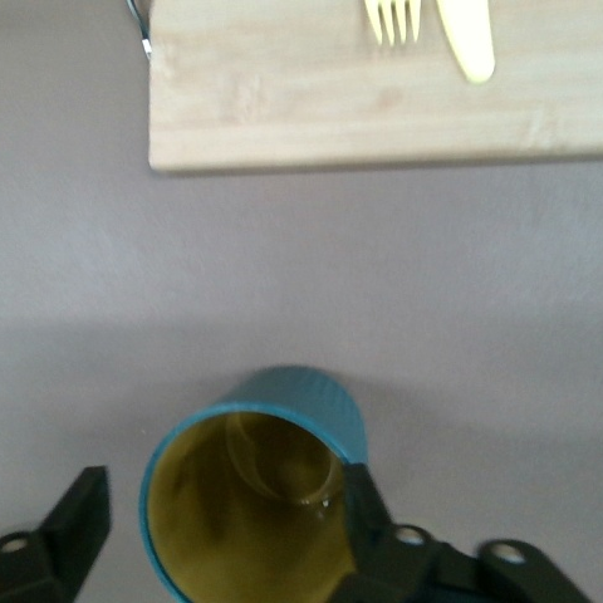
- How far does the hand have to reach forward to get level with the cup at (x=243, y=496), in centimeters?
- 7.0cm
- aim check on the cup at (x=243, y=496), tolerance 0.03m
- nope
